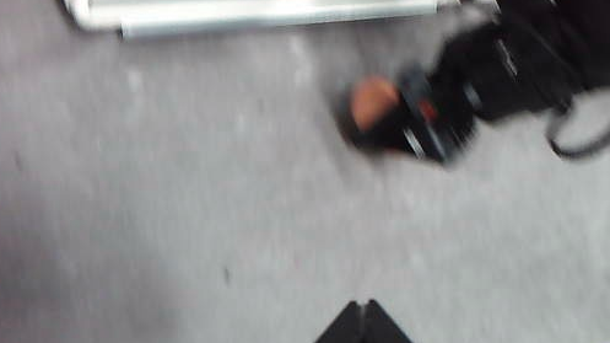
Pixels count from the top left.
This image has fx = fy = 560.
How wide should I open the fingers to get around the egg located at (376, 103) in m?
0.039 m.
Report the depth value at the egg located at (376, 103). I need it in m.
0.379 m.
